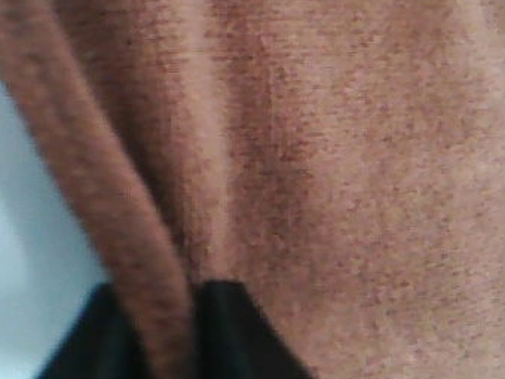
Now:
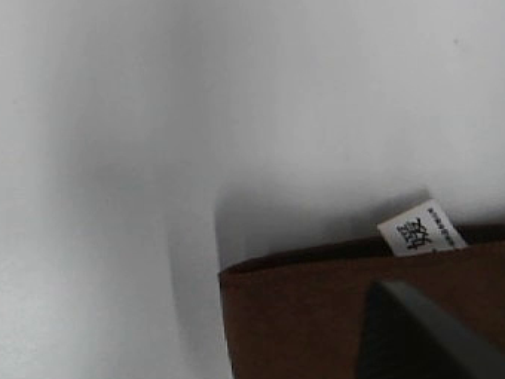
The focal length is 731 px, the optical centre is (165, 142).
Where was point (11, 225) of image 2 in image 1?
out of view
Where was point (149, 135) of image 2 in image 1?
out of view
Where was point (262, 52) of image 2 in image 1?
out of view
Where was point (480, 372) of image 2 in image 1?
on the gripper
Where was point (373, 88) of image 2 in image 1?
out of view
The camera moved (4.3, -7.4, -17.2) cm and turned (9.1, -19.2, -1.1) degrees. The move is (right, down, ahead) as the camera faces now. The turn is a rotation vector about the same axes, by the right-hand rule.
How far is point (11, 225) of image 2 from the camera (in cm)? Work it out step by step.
Match in image 1: out of view, so can't triangulate
Depth by eye ≈ 28.9 cm
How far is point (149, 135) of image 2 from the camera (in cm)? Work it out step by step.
Match in image 1: out of view, so can't triangulate
Depth by eye ≈ 29.4 cm
